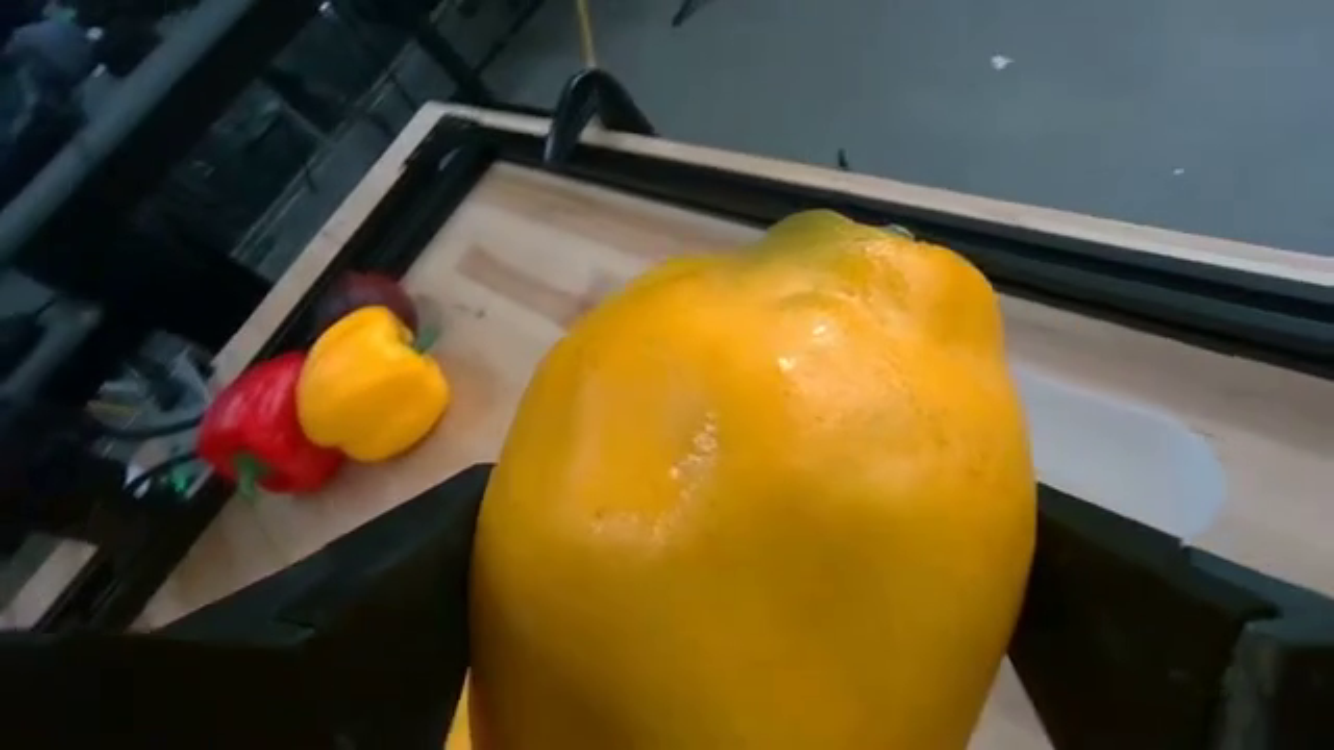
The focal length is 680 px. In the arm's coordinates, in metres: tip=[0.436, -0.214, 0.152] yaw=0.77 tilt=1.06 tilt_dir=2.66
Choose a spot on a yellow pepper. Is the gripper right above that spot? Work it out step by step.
Yellow pepper: pixel (374, 384)
Spot straight below the gripper: (744, 493)
Offset right in the picture ≈ -0.255 m
Offset up in the picture ≈ 0.162 m
Picture right, in the arm's axes = (cos(yaw), sin(yaw)) = (cos(0.77), sin(0.77)) = (0.718, 0.696)
Picture up, in the arm's axes = (-sin(yaw), cos(yaw)) = (-0.696, 0.718)
Move = offset right × picture right + offset up × picture up = -0.255 × (0.718, 0.696) + 0.162 × (-0.696, 0.718) = (-0.296, -0.061) m
Target = tip + move = (0.436, -0.214) + (-0.296, -0.061) = (0.140, -0.275) m
Length of the move = √((-0.296)² + (-0.061)²) = 0.302 m
Lined up (within 0.02 m)? 0.302 ≥ 0.02, so no
